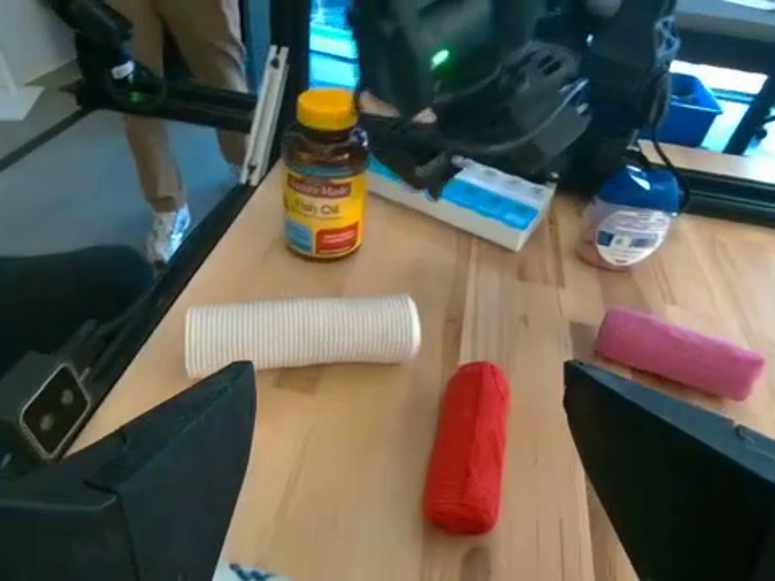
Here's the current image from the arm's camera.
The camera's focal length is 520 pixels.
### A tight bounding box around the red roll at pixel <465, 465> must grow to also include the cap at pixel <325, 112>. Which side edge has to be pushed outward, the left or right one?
Left.

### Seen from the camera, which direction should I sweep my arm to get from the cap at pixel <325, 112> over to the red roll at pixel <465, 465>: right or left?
Right.

